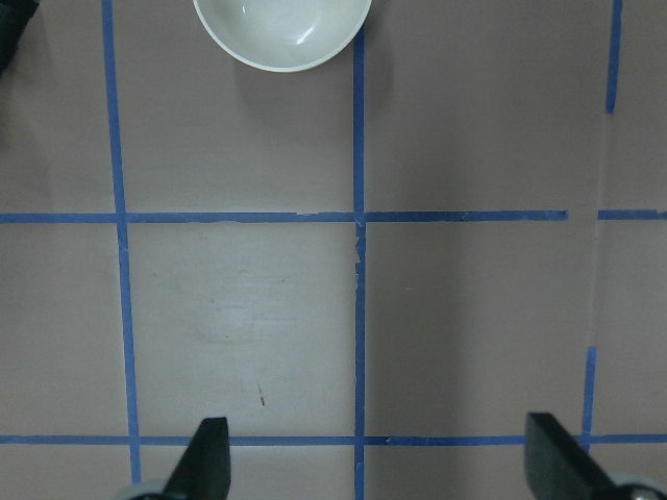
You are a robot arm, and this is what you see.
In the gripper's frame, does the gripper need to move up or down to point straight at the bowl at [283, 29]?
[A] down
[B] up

[B] up

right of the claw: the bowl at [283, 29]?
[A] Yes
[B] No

[B] No

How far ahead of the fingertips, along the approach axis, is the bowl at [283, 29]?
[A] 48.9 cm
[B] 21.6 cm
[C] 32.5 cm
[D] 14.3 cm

[C] 32.5 cm

